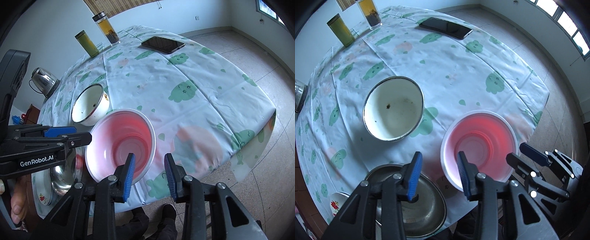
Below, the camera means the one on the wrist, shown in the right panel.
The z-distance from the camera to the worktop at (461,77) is 22 centimetres.
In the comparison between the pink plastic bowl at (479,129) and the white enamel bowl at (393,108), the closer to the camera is the pink plastic bowl.
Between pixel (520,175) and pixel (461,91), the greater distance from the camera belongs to pixel (461,91).
